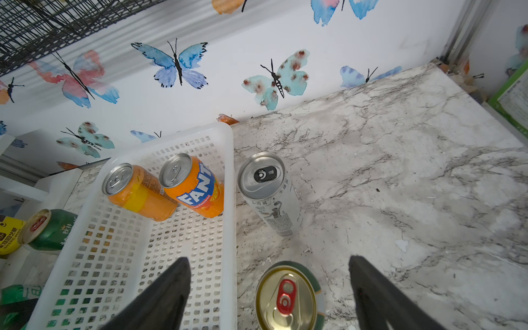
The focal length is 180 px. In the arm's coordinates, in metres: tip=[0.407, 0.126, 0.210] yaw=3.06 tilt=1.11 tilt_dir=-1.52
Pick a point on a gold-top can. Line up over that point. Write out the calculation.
Gold-top can: pixel (290, 298)
Going straight down, the gripper lands at: (292, 285)
Offset right in the picture ≈ -0.002 m
Offset up in the picture ≈ -0.008 m
Picture right, in the arm's axes = (cos(yaw), sin(yaw)) = (cos(3.06), sin(3.06)) = (-0.997, 0.082)
Picture up, in the arm's axes = (-sin(yaw), cos(yaw)) = (-0.082, -0.997)
Move = offset right × picture right + offset up × picture up = -0.002 × (-0.997, 0.082) + (-0.008) × (-0.082, -0.997) = (0.003, 0.008) m
New position = tip + move = (0.407, 0.126) + (0.003, 0.008) = (0.410, 0.134) m
Distance to move = √(0.003² + 0.008²) = 0.009 m
Already lined up (within 0.02 m)? 0.009 < 0.02, so yes
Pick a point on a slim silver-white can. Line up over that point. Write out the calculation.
Slim silver-white can: pixel (264, 182)
Going straight down, the gripper lands at: (292, 285)
Offset right in the picture ≈ -0.017 m
Offset up in the picture ≈ 0.083 m
Picture right, in the arm's axes = (cos(yaw), sin(yaw)) = (cos(3.06), sin(3.06)) = (-0.997, 0.082)
Picture up, in the arm's axes = (-sin(yaw), cos(yaw)) = (-0.082, -0.997)
Move = offset right × picture right + offset up × picture up = -0.017 × (-0.997, 0.082) + 0.083 × (-0.082, -0.997) = (0.010, -0.084) m
New position = tip + move = (0.407, 0.126) + (0.010, -0.084) = (0.417, 0.042) m
Distance to move = √(0.010² + (-0.084)²) = 0.085 m
Already lined up (within 0.02 m)? 0.085 ≥ 0.02, so no
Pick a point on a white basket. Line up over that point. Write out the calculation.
White basket: pixel (120, 249)
Going straight down, the gripper lands at: (292, 285)
Offset right in the picture ≈ -0.302 m
Offset up in the picture ≈ 0.059 m
Picture right, in the arm's axes = (cos(yaw), sin(yaw)) = (cos(3.06), sin(3.06)) = (-0.997, 0.082)
Picture up, in the arm's axes = (-sin(yaw), cos(yaw)) = (-0.082, -0.997)
Move = offset right × picture right + offset up × picture up = -0.302 × (-0.997, 0.082) + 0.059 × (-0.082, -0.997) = (0.296, -0.084) m
New position = tip + move = (0.407, 0.126) + (0.296, -0.084) = (0.703, 0.042) m
Distance to move = √(0.296² + (-0.084)²) = 0.308 m
Already lined up (within 0.02 m)? 0.308 ≥ 0.02, so no
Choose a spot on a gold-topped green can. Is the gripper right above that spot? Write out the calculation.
Gold-topped green can: pixel (46, 229)
Going straight down, the gripper lands at: (292, 285)
Offset right in the picture ≈ -0.376 m
Offset up in the picture ≈ 0.075 m
Picture right, in the arm's axes = (cos(yaw), sin(yaw)) = (cos(3.06), sin(3.06)) = (-0.997, 0.082)
Picture up, in the arm's axes = (-sin(yaw), cos(yaw)) = (-0.082, -0.997)
Move = offset right × picture right + offset up × picture up = -0.376 × (-0.997, 0.082) + 0.075 × (-0.082, -0.997) = (0.369, -0.106) m
New position = tip + move = (0.407, 0.126) + (0.369, -0.106) = (0.776, 0.020) m
Distance to move = √(0.369² + (-0.106)²) = 0.384 m
Lined up (within 0.02 m)? 0.384 ≥ 0.02, so no
